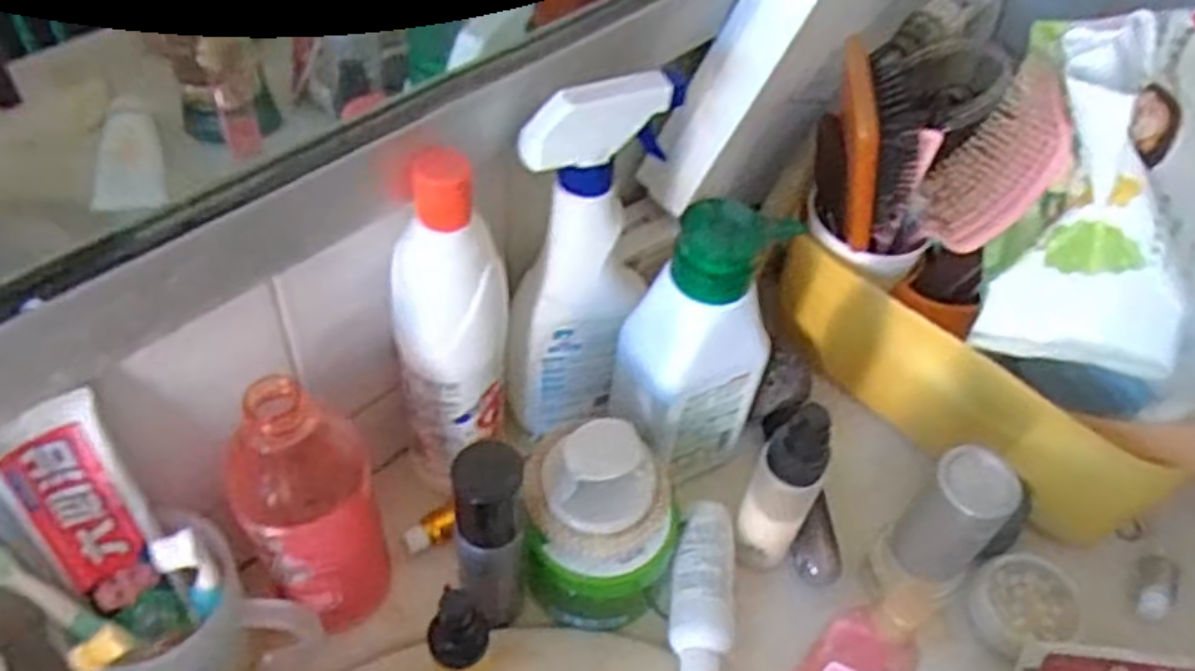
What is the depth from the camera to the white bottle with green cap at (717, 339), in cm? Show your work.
Edge pixels: (765, 215), (678, 482)
Actual span across the line of sight ≈ 16.4 cm
Span in pixels = √((765 − 678)² + (482 − 215)²) = 281 px
Focal length ≈ 900 px
Distance from the camera = focal length × actual span ÷ span in pixels = 900 × 16.4 ÷ 281 = 52.5 cm
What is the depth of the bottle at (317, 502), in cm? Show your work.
Edge pixels: (245, 390), (378, 607)
Actual span across the line of sight ≈ 12.7 cm
Span in pixels = √((378 − 245)² + (607 − 390)²) = 255 px
Distance from the camera = focal length × actual span ÷ span in pixels = 900 × 12.7 ÷ 255 = 44.8 cm
